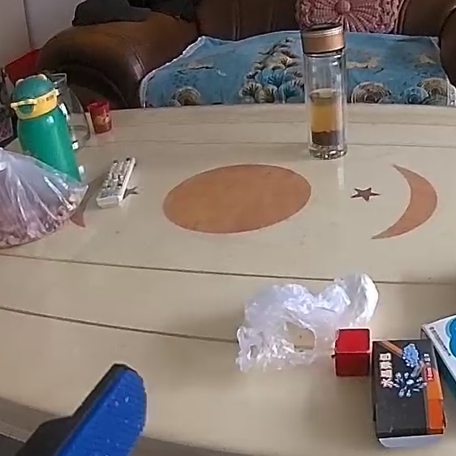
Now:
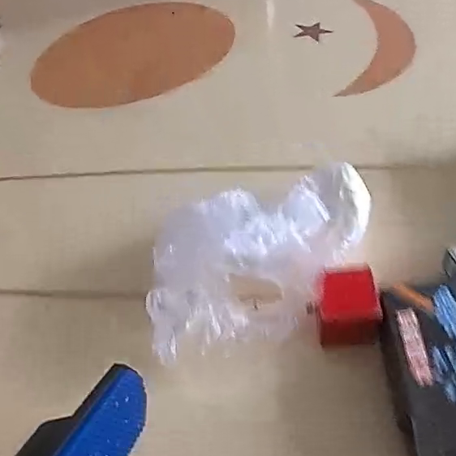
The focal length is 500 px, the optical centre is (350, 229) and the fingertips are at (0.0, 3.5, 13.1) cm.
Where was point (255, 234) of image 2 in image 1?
[303, 302]
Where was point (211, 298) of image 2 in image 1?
[273, 335]
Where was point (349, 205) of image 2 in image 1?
[362, 297]
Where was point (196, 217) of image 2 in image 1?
[270, 291]
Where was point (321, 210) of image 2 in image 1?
[345, 298]
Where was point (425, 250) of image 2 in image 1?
[410, 326]
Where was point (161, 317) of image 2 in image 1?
[244, 341]
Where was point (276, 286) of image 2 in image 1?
[312, 333]
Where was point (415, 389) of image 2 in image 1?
[381, 391]
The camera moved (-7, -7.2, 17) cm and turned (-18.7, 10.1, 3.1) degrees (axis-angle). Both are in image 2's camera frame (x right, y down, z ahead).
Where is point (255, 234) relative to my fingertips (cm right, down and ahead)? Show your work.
Match in image 1: (303, 302)
Lens distortion: small
Corrected for the turn = (303, 302) rotated by (18.7, -10.1, -3.1) degrees = (210, 142)
Shift in y = 142 − 234 = -92 px
Pixels from centre = 142 − 229 = -87 px
Depth = (focal length × move down − pixels from centre × move ahead) / shift = (500 × (-7.2) − (-87) × 17) / (-92) = (-3600 − (-1479)) / (-92) = -2121 / (-92) = 23.1 cm
Right of the camera = (x − centre x) × depth / focal length = (255 − 350) × 23.1 / 500 = -4.4 cm
Down from the camera = (y − centre y) × depth / focal length = (234 − 229) × 23.1 / 500 = 0.2 cm
Offset = (right, down, depth) − fingertips = (-4.4, 0.2, 23.1) − (0.0, 3.5, 13.1) = (-4.4, -3.3, 10.0) cm
Would the fingertips close on that exact spot? no
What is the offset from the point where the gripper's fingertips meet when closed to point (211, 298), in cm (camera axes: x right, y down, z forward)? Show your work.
Match in image 1: (273, 335)
Lens distortion: small
Corrected for the turn = (273, 335) rotated by (18.7, -10.1, -3.1) degrees = (182, 177)
Shift in y = 177 − 298 = -121 px
Pixels from centre = 177 − 229 = -52 px
Depth = (focal length × move down − pixels from centre × move ahead) / shift = (500 × (-7.2) − (-52) × 17) / (-121) = (-3600 − (-884)) / (-121) = -2716 / (-121) = 22.4 cm
Right of the camera ≈ -6.5 cm
Down from the camera ≈ 3.2 cm
Offset = (right, down, depth) − fingertips = (-6.5, 3.2, 22.4) − (0.0, 3.5, 13.1) = (-6.5, -0.3, 9.3) cm
Would the fingertips close on that exact spot? no
